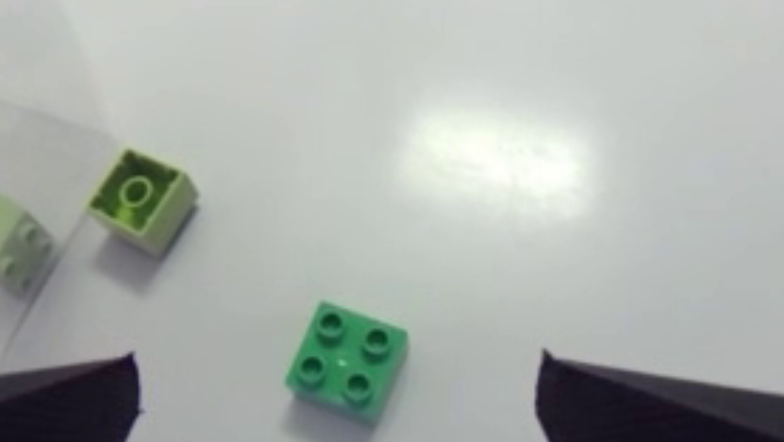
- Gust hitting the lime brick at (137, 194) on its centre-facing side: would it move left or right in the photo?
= left
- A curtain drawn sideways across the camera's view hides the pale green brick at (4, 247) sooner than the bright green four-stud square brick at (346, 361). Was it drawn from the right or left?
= left
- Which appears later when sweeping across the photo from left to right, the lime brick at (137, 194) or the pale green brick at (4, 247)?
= the lime brick
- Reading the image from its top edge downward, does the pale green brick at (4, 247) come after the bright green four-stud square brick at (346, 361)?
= no
